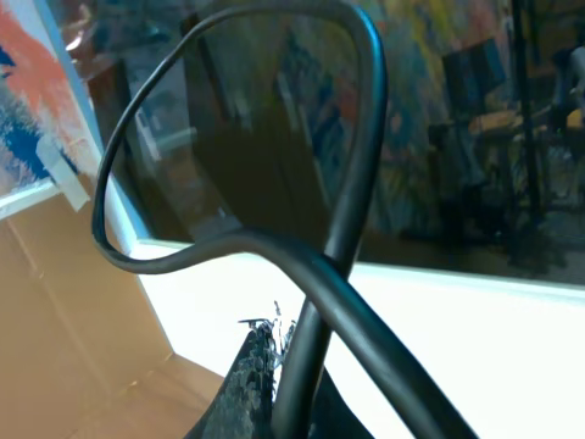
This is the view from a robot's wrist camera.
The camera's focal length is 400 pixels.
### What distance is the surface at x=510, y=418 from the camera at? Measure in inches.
20.3 inches.

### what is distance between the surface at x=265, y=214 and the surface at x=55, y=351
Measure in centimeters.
71.1 centimeters.

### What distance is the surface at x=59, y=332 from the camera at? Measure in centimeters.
99.7 centimeters.

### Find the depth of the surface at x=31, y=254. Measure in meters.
0.950 meters.

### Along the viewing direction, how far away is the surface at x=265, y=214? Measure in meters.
0.745 meters.

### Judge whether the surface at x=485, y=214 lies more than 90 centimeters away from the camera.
No.

